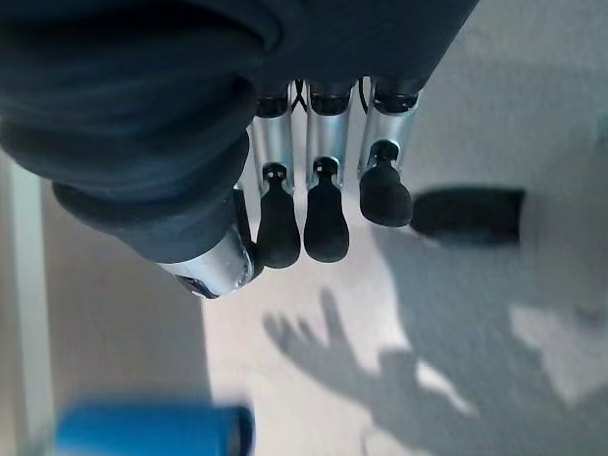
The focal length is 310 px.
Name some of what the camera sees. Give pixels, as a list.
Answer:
- blue handle (149, 432)

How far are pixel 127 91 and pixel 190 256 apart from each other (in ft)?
0.153

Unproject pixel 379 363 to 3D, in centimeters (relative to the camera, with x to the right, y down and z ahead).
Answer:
(10.4, 18.9, 43.0)

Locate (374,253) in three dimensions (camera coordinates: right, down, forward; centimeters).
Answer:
(9.8, 3.6, 43.9)

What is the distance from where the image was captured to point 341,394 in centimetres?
43.2

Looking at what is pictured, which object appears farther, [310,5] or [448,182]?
[448,182]

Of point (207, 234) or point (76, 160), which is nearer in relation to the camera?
point (76, 160)

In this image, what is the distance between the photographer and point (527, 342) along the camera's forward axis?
1.345 feet

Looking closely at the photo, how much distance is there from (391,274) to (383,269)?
0.041 ft

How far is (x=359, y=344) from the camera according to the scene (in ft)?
1.424

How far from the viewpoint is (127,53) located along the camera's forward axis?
0.135 ft

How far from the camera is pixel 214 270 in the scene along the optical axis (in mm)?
94

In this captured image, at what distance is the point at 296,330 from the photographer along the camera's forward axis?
440mm

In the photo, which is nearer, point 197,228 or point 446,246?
point 197,228

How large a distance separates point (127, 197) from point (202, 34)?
30mm

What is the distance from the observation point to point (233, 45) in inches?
2.06

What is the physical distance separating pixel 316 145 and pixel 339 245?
0.154ft

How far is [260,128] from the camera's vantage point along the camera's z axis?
13.0cm
